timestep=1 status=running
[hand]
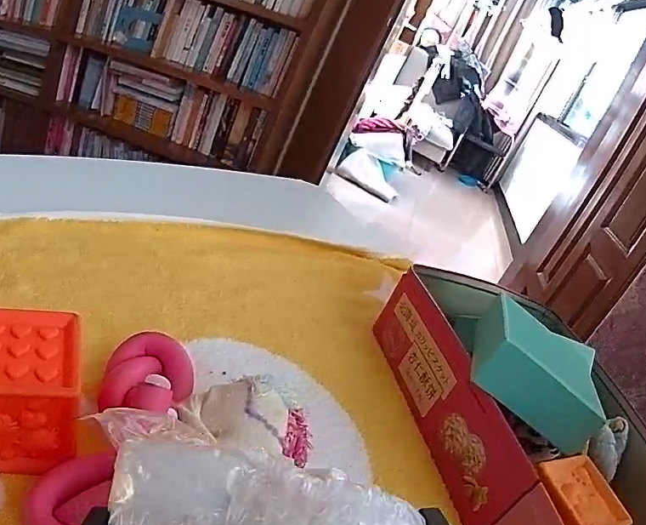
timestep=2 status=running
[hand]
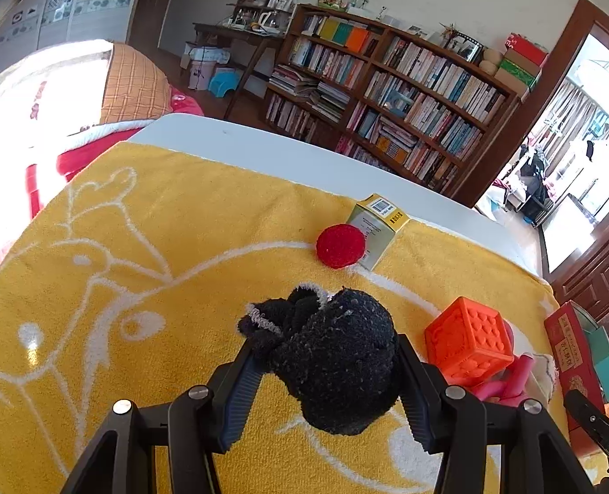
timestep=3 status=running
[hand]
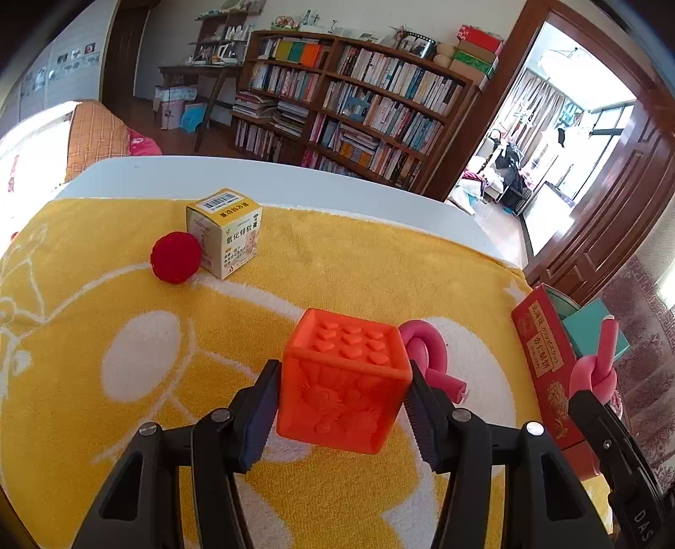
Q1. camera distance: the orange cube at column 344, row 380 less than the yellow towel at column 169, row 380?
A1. yes

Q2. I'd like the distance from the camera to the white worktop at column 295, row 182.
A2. 352 millimeters

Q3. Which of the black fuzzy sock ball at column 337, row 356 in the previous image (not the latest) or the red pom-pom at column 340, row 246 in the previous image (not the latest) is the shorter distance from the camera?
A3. the black fuzzy sock ball

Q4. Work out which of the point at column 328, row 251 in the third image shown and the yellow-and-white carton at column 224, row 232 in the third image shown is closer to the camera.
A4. the yellow-and-white carton at column 224, row 232 in the third image shown

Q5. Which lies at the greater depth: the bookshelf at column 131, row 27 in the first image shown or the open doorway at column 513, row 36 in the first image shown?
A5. the open doorway

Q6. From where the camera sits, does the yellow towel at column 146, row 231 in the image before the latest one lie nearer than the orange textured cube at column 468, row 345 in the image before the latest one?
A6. no

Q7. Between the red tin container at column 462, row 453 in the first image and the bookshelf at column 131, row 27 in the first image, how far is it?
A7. 1635 millimeters

